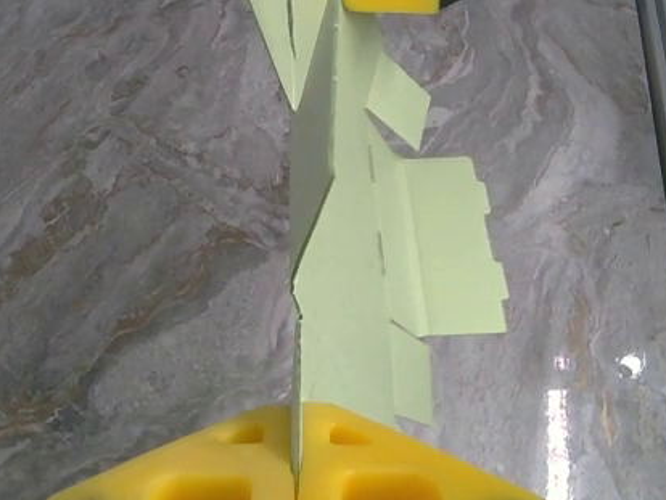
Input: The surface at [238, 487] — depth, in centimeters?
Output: 7.2 cm
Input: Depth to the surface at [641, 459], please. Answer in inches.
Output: 17.6 in
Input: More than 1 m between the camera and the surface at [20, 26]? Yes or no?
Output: no
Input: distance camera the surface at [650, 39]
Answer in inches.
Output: 25.8 in
